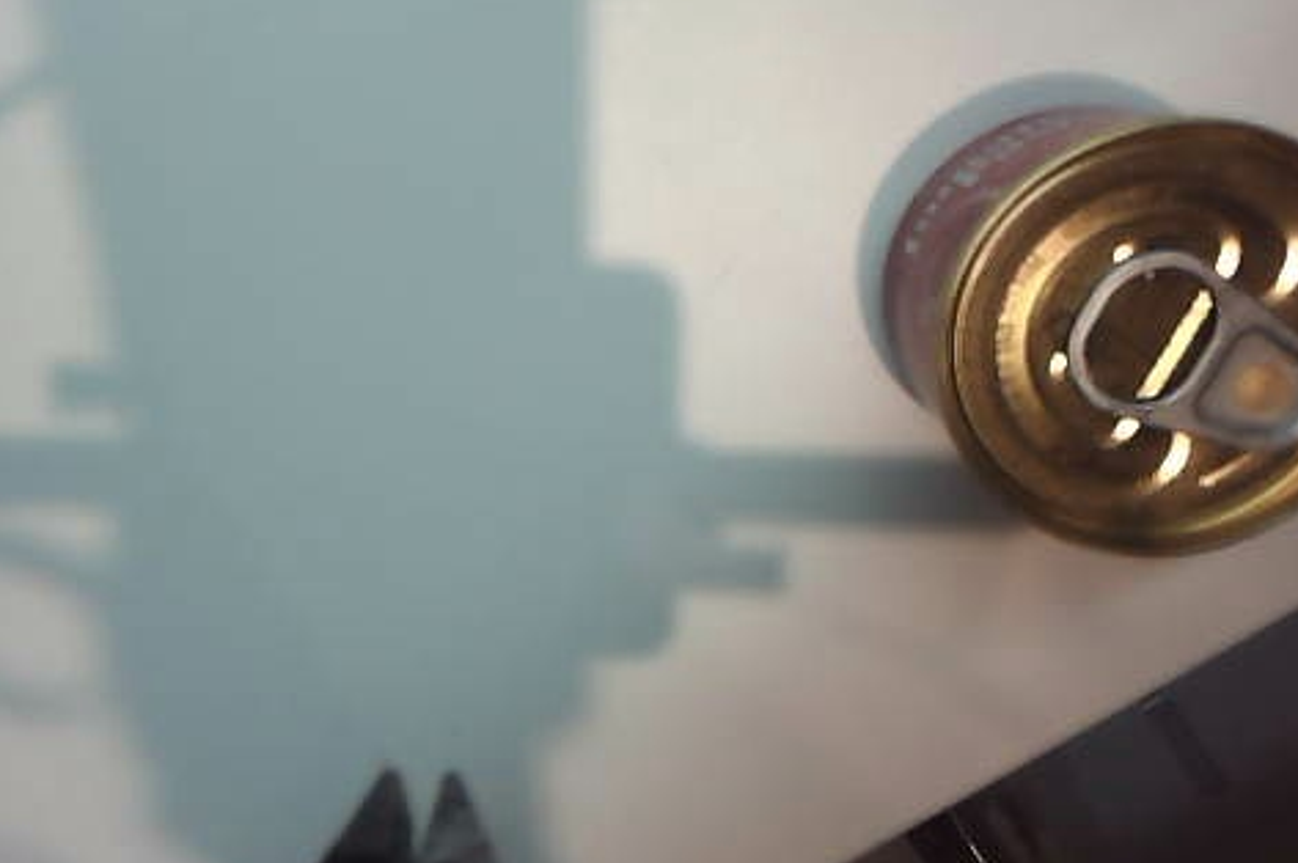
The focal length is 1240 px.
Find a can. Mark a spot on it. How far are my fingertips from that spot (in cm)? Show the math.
Where the fingertips would meet: pixel (418, 822), depth: about 9.5 cm
Can: pixel (1137, 303), depth: about 15.3 cm
Ahead = object depth - fingertip depth = 15.3 - 9.5 = 5.8 cm
Right of the fingertips: about 8.2 cm
Down from the fingertips: about -4.0 cm
Straight-line distance = sqrt(ahead^2 + right^2 + down^2) = sqrt(5.8^2 + 8.2^2 + (-4.0)^2) = 10.8 cm
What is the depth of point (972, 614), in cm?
19.9
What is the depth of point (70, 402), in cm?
19.9
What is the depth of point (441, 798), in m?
0.212
